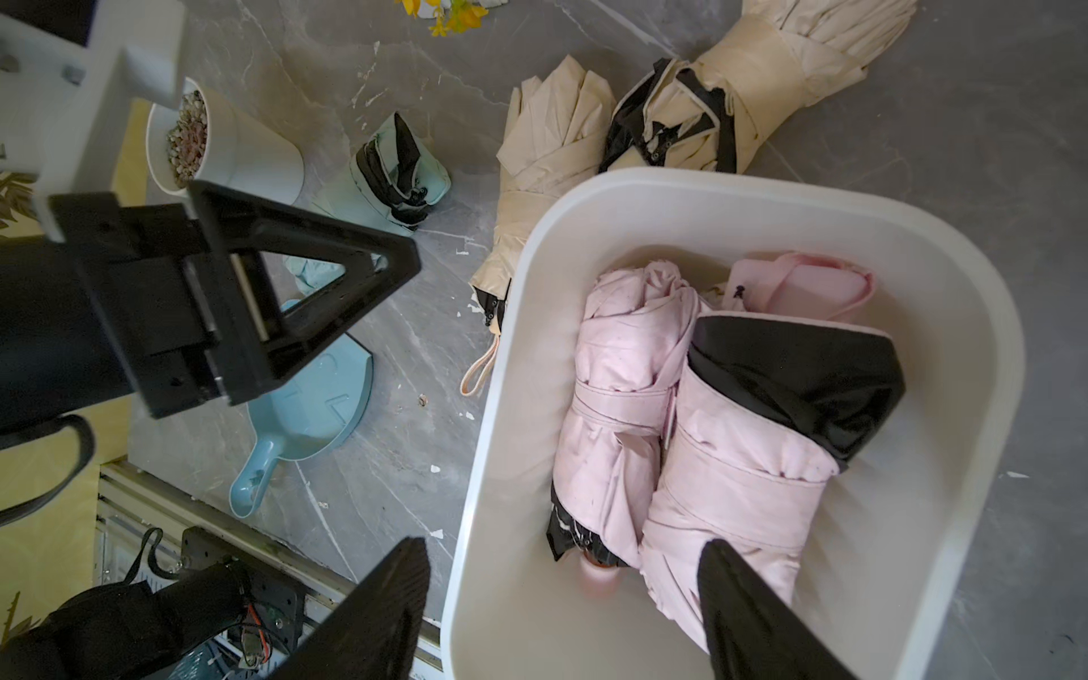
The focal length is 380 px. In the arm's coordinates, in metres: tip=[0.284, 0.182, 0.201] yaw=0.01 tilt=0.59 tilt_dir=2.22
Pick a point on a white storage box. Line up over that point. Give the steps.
White storage box: pixel (897, 518)
Spot straight below the gripper: (640, 442)
Gap right in the image ≈ 0.095 m
Gap up in the image ≈ -0.005 m
Image right, in the arm's axes = (cos(yaw), sin(yaw)) = (cos(0.01), sin(0.01)) = (1.000, 0.010)
Image up, in the arm's axes = (-sin(yaw), cos(yaw)) = (-0.010, 1.000)
Move = gap right × image right + gap up × image up = 0.095 × (1.000, 0.010) + (-0.005) × (-0.010, 1.000) = (0.095, -0.004) m
New position = tip + move = (0.284, 0.182) + (0.095, -0.004) = (0.379, 0.178) m
Length of the move = √(0.095² + (-0.004)²) = 0.095 m
Lined up before moving (within 0.02 m)? 0.095 ≥ 0.02, so no
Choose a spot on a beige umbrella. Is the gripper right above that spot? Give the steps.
Beige umbrella: pixel (799, 48)
Spot straight below the gripper: (640, 442)
Gap right in the image ≈ 0.076 m
Gap up in the image ≈ 0.192 m
Image right, in the arm's axes = (cos(yaw), sin(yaw)) = (cos(0.01), sin(0.01)) = (1.000, 0.010)
Image up, in the arm's axes = (-sin(yaw), cos(yaw)) = (-0.010, 1.000)
Move = gap right × image right + gap up × image up = 0.076 × (1.000, 0.010) + 0.192 × (-0.010, 1.000) = (0.074, 0.193) m
New position = tip + move = (0.284, 0.182) + (0.074, 0.193) = (0.358, 0.375) m
Length of the move = √(0.074² + 0.193²) = 0.207 m
Lined up (within 0.02 m)? 0.207 ≥ 0.02, so no
